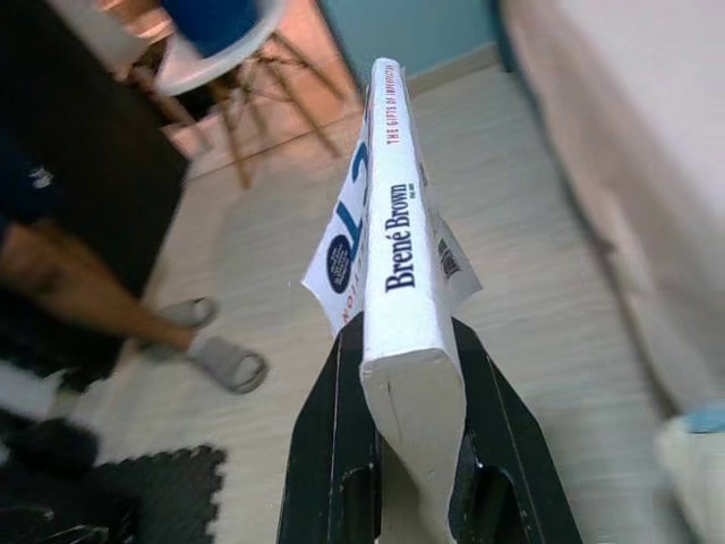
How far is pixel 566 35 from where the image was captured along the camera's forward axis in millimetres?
624

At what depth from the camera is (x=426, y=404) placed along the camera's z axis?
0.063 m

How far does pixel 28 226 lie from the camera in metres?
0.986

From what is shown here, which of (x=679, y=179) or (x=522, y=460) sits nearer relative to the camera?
(x=522, y=460)

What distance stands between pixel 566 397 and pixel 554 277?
9.25 inches

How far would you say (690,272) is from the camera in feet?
1.254

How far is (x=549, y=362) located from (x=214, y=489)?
27.57 inches

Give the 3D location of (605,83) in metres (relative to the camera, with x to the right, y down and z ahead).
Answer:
(0.283, -0.213, 0.529)

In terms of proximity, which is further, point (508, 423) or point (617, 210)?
point (617, 210)

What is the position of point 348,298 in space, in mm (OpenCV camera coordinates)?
(-5, 12, 171)

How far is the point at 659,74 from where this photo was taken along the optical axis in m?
0.483

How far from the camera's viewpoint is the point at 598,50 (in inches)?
22.13

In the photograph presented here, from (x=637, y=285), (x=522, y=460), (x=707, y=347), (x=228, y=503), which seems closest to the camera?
(x=522, y=460)

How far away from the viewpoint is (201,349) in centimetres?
114.0

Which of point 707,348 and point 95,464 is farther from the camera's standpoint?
point 95,464

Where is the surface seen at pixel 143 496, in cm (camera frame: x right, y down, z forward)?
(-45.9, 48.3, 96.0)

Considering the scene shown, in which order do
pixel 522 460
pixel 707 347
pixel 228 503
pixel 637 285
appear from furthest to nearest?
pixel 228 503
pixel 637 285
pixel 707 347
pixel 522 460

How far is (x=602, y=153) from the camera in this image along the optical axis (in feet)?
1.792

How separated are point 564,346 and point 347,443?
87.8 centimetres

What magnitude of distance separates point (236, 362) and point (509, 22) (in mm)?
956

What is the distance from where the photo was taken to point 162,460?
1.006 meters

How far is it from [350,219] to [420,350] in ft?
0.392

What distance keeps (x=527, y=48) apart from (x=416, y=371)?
906mm
